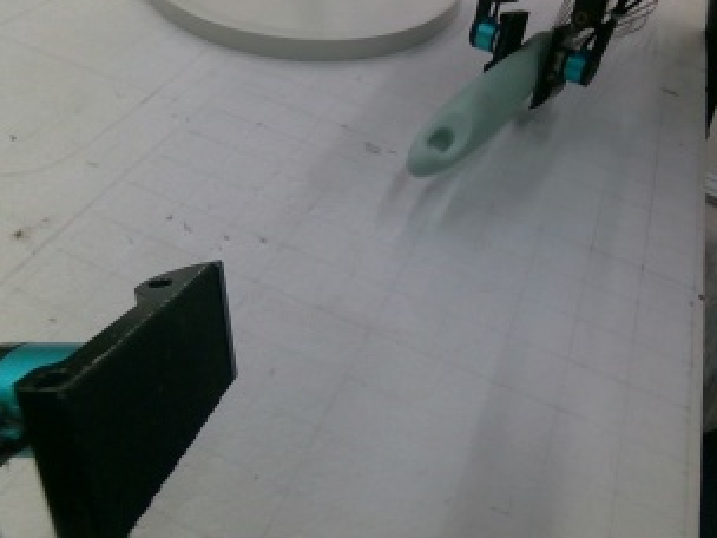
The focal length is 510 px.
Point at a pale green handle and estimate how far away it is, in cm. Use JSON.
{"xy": [482, 107], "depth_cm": 23.7}
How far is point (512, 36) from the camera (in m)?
0.26
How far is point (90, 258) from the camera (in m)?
0.19
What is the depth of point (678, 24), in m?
0.38
